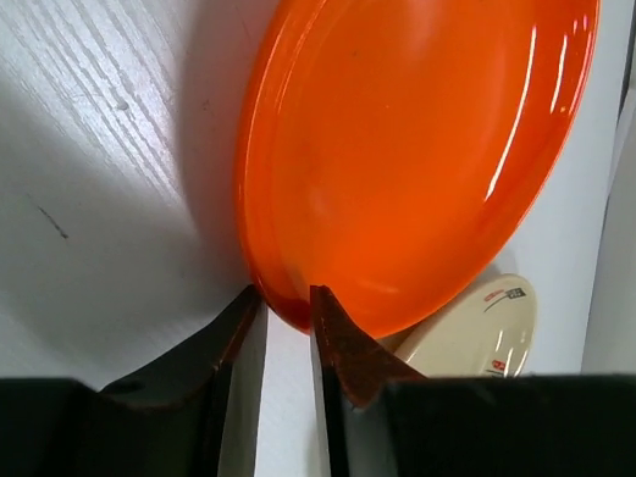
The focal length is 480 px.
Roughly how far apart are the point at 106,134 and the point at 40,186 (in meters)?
0.02

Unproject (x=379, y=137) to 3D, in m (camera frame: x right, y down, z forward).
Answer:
(0.020, -0.034, 0.160)

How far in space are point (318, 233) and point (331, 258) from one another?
1.3 centimetres

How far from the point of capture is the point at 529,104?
0.21 metres

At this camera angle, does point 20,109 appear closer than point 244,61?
Yes

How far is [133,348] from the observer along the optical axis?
0.413 ft

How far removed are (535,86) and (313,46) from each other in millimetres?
123

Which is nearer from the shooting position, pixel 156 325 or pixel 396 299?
pixel 156 325

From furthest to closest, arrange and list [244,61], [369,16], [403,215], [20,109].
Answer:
[403,215] → [369,16] → [244,61] → [20,109]

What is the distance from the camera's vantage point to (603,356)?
487 mm

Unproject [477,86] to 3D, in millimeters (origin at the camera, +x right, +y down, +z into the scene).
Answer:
(62, -59, 186)

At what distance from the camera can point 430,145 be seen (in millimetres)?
180

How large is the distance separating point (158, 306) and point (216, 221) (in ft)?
0.09

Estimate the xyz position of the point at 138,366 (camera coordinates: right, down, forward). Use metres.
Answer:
(-0.049, 0.035, 0.129)

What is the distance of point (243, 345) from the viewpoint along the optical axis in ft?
0.32

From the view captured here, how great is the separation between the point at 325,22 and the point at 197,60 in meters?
0.04

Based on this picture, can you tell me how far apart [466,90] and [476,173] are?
1.52 inches

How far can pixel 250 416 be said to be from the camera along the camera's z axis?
0.364 ft

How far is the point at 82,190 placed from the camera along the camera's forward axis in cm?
10.2

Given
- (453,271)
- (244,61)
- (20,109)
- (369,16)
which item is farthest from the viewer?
(453,271)

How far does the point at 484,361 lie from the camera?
10.97 inches

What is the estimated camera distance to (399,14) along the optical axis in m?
0.15

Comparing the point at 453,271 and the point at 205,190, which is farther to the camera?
the point at 453,271
